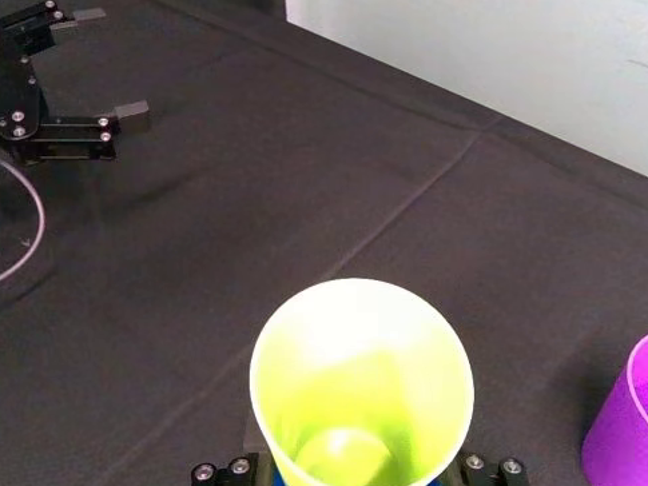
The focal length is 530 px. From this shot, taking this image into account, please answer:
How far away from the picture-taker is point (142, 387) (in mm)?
295

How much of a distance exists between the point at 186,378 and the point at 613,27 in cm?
60.2

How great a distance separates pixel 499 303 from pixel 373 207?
0.114 meters

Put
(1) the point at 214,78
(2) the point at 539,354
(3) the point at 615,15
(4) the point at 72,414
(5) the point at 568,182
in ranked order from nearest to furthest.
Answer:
(4) the point at 72,414, (2) the point at 539,354, (5) the point at 568,182, (1) the point at 214,78, (3) the point at 615,15

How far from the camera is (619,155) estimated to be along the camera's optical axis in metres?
0.679

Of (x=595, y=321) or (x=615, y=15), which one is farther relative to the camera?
(x=615, y=15)

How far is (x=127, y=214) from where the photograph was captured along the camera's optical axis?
15.30 inches

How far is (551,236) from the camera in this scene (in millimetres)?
367

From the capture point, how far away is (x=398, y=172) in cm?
41.4

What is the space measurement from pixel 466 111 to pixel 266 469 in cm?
39.1

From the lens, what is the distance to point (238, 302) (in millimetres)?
334

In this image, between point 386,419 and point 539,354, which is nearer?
point 386,419

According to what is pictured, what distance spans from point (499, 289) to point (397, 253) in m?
0.070

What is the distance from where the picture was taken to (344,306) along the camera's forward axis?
161 mm

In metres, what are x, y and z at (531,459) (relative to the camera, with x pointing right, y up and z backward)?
(0.106, -0.111, -0.265)

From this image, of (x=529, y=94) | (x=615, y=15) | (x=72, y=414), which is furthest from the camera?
(x=529, y=94)

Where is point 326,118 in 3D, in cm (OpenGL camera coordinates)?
(0.2, 11.0, -46.5)

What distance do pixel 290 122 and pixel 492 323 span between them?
24.8 cm

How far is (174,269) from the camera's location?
0.353 meters

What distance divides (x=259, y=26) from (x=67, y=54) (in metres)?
0.205

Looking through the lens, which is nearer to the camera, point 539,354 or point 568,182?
point 539,354

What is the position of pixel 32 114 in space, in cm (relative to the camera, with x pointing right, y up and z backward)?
(-15.6, 6.9, -28.0)

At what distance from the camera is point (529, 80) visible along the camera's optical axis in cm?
70.9
